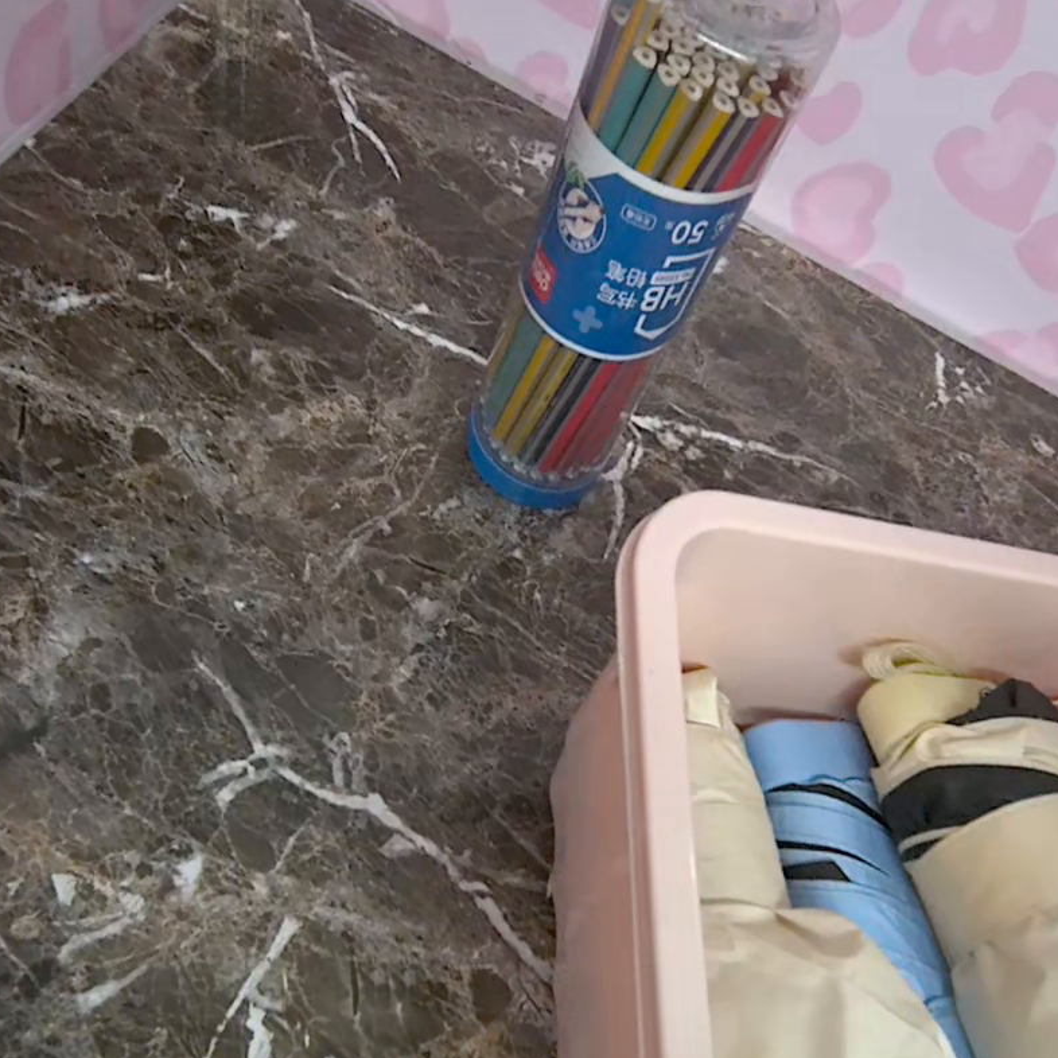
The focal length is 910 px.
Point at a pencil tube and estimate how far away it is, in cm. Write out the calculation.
Pixel: (633, 240)
Endpoints: (548, 181), (728, 246)
Apparent size = √((728 - 548)² + (246 - 181)²) = 191 px
Physical size ≈ 6.3 cm
Depth = focal length × physical size / apparent size = 910 × 6.3 / 191 = 30.0 cm
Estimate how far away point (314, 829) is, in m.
0.334
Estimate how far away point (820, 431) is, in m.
0.491
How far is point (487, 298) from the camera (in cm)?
46.8
